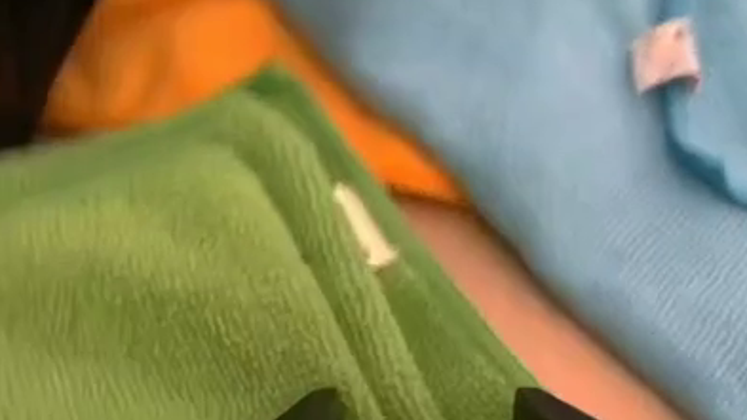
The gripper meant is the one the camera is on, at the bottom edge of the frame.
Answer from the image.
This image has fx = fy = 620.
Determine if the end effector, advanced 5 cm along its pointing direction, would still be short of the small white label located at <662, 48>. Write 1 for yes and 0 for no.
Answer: 1
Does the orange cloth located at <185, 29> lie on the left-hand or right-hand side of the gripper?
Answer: Left, I think.
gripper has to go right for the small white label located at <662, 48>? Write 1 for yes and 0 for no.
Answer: 1
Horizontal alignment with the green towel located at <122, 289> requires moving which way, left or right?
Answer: Left, that's it.
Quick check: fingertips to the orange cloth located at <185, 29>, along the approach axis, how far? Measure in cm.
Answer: 8.8 cm ahead.
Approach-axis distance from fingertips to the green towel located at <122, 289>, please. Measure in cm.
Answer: About 1.2 cm along the axis.
